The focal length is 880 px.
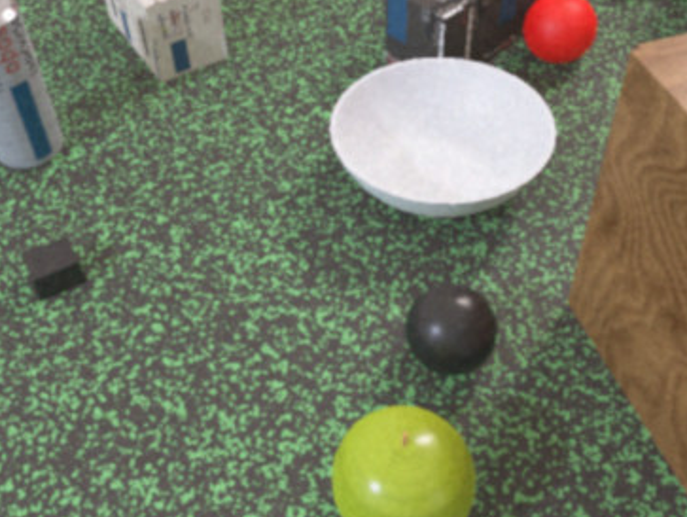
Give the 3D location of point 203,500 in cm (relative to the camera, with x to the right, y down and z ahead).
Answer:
(-8.0, 13.8, 50.7)

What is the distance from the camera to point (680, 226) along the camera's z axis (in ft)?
1.447

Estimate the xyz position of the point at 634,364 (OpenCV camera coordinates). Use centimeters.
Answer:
(17.1, 6.2, 52.5)

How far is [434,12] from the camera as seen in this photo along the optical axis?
697 millimetres

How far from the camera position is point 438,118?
70.7 centimetres

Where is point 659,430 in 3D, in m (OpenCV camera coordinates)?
(0.182, 0.099, 0.516)

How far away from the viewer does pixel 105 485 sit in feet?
1.690

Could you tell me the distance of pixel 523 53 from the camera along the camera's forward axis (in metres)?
0.781

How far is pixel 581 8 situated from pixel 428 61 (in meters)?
0.146

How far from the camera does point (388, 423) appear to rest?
1.509 ft

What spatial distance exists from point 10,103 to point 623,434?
0.480m

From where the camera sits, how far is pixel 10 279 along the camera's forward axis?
0.622m

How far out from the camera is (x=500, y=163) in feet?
2.216

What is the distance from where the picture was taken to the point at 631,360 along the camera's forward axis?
0.528 meters
